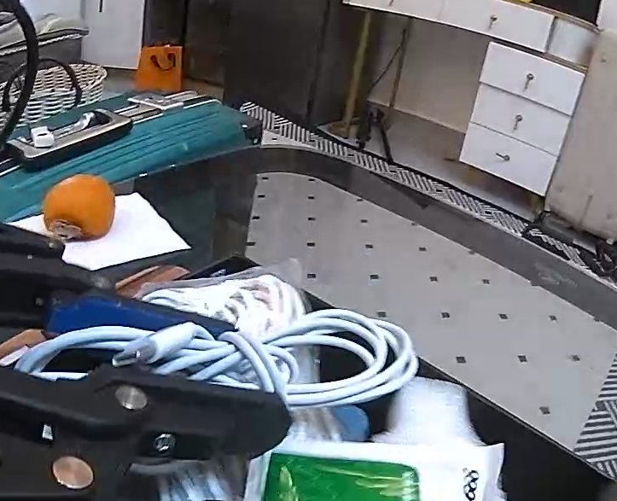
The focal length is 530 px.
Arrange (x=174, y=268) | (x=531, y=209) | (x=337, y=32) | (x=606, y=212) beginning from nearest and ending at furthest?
1. (x=174, y=268)
2. (x=606, y=212)
3. (x=531, y=209)
4. (x=337, y=32)

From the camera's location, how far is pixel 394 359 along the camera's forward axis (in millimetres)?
157

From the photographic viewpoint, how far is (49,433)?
0.086 metres

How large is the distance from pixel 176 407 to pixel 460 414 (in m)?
0.084

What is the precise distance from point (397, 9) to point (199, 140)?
144.5cm

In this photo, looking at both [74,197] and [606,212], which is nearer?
[74,197]

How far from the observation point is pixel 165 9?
266.8cm

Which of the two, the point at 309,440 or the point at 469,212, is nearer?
the point at 309,440

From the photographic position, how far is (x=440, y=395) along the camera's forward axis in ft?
0.496

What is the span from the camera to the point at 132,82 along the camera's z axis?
2.801 meters

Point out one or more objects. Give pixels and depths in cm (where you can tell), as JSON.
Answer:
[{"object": "cable", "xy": [334, 358]}, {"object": "tray", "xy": [564, 478], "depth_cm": 14.6}]

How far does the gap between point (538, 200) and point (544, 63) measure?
503 mm

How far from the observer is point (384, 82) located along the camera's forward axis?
94.68 inches

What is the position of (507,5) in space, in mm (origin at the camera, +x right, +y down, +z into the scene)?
(624, -869, 1552)

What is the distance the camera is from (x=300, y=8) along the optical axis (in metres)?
2.047

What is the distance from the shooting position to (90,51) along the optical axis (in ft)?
10.333

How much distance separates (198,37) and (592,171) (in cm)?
202.1

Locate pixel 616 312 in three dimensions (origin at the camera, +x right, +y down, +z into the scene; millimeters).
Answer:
(267, 42, 399)
